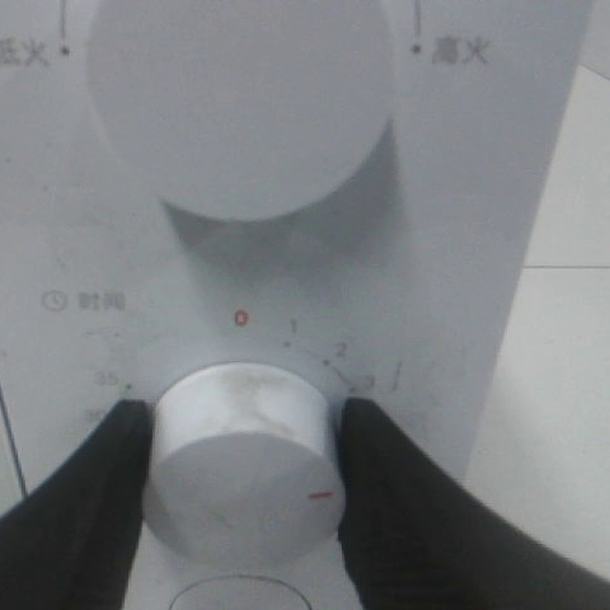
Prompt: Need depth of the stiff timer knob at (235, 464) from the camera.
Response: 10.6 cm.

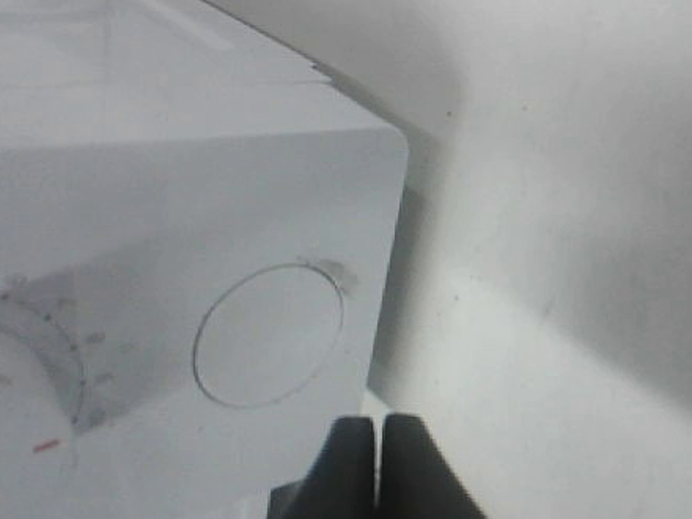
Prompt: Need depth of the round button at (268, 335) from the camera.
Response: 16.3 cm.

